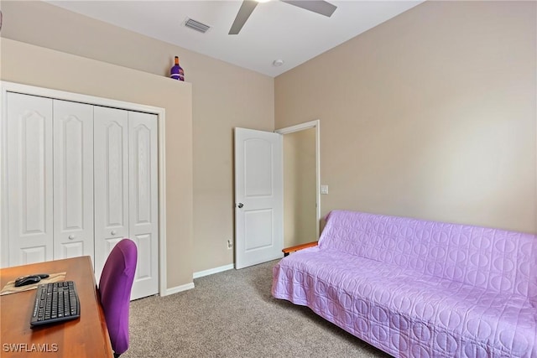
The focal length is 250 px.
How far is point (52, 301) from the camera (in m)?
0.995
